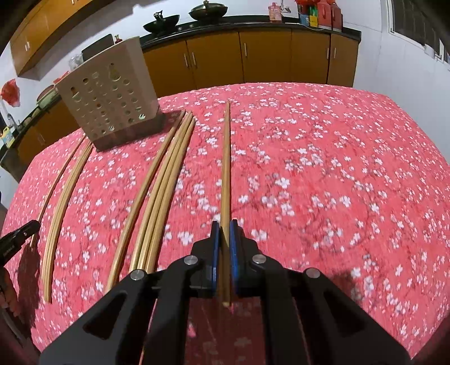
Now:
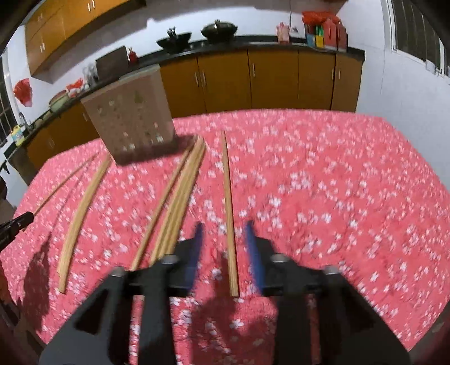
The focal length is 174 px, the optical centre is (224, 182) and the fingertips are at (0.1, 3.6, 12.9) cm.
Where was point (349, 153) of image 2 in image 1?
[358, 128]
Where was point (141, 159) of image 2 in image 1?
[122, 142]
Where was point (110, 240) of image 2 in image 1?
[88, 239]
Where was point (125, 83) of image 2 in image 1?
[97, 57]
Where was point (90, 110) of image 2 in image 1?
[63, 94]
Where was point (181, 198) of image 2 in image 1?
[166, 183]
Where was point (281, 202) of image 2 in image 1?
[290, 182]
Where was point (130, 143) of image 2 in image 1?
[108, 125]
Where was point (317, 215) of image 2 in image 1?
[334, 198]
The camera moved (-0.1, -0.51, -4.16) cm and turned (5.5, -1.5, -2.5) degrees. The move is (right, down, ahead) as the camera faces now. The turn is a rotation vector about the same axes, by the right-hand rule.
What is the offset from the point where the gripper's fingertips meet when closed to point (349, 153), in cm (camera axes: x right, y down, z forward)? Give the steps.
Match in image 1: (358, 128)
Lens distortion: too large to triangulate
Estimated depth ≈ 23.8 cm
Right of the camera ≈ 21.2 cm
Down from the camera ≈ -4.9 cm
Offset = (right, down, depth) - fingertips = (21.2, -4.9, 23.8) - (0.1, 3.6, 12.9) = (21.1, -8.5, 10.9) cm
Is that point where the fingertips would close? no
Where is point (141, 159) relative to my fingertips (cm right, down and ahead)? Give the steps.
Match in image 1: (122, 142)
Lens distortion: too large to triangulate
Estimated depth ≈ 28.3 cm
Right of the camera ≈ -14.9 cm
Down from the camera ≈ -4.1 cm
Offset = (right, down, depth) - fingertips = (-14.9, -4.1, 28.3) - (0.1, 3.6, 12.9) = (-15.0, -7.7, 15.4) cm
Is that point where the fingertips would close? no
